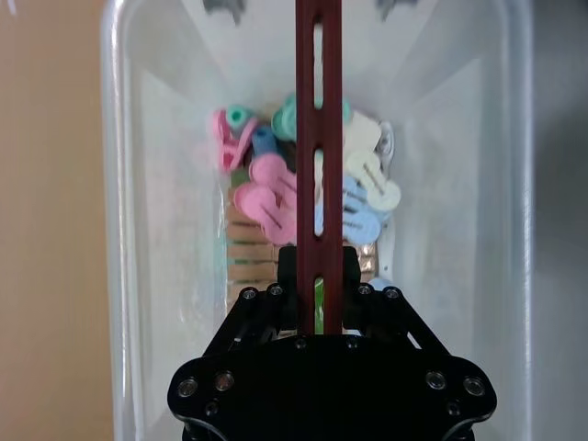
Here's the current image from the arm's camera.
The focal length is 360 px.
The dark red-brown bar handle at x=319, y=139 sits 15.1 cm from the camera.
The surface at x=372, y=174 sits 29.0 cm from the camera.
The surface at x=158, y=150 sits 22.1 cm from the camera.
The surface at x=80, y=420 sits 36.8 cm from the camera.
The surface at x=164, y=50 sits 20.1 cm from the camera.
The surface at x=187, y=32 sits 20.2 cm from the camera.
